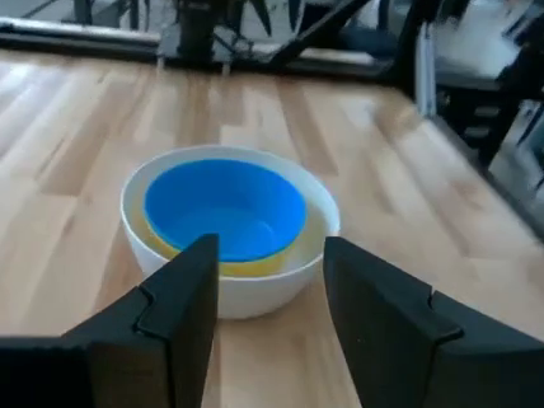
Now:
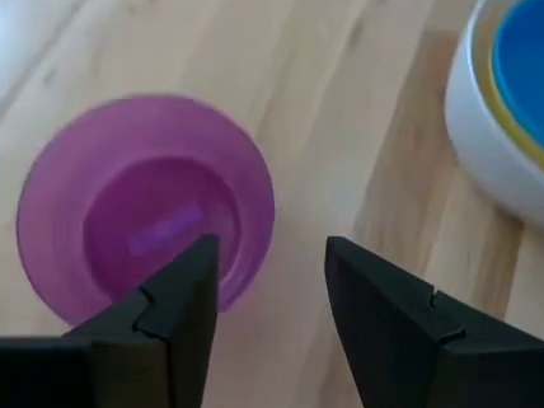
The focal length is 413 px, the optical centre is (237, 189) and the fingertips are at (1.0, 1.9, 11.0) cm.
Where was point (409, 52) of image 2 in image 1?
[112, 231]
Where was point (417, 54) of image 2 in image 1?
[118, 231]
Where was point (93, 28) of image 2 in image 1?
out of view
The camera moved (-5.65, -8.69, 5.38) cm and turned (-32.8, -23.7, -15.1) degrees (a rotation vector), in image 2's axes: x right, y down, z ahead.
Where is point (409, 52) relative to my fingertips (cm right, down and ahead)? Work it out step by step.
Match in image 1: (112, 231)
Lens distortion: small
Without the rotation = (112, 231) rotated by (32.8, 23.7, 15.1) degrees = (312, -34)
Disparity in x = 312 − 409 = -97 px
Pixels from centre = 312 − 237 = 75 px
Depth = (focal length × move right − pixels from centre × move ahead) / disparity = (413 × (-5.65) − 75 × 5.38) / (-97) = (-2333.45 − 403.5) / (-97) = -2736.95 / (-97) = 28.2 cm
Right of the camera = (x − centre x) × depth / focal length = (409 − 237) × 28.2 / 413 = 11.7 cm
Down from the camera = (y − centre y) × depth / focal length = (52 − 189) × 28.2 / 413 = -9.4 cm
Offset = (right, down, depth) − fingertips = (11.7, -9.4, 28.2) − (1.0, 1.9, 11.0) = (10.7, -11.3, 17.2) cm
Would closing now pinch that exact spot? no
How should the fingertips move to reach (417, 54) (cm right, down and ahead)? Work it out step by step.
Match in image 1: (118, 231)
Lens distortion: small
Without the rotation = (118, 231) rotated by (32.8, 23.7, 15.1) degrees = (319, -32)
Disparity in x = 319 − 417 = -98 px
Pixels from centre = 319 − 237 = 82 px
Depth = (focal length × move right − pixels from centre × move ahead) / disparity = (413 × (-5.65) − 82 × 5.38) / (-98) = (-2333.45 − 441.16) / (-98) = -2774.61 / (-98) = 28.3 cm
Right of the camera ≈ 12.5 cm
Down from the camera ≈ -9.4 cm
Offset = (right, down, depth) − fingertips = (12.5, -9.4, 28.3) − (1.0, 1.9, 11.0) = (11.5, -11.3, 17.3) cm
Would closing now pinch that exact spot? no
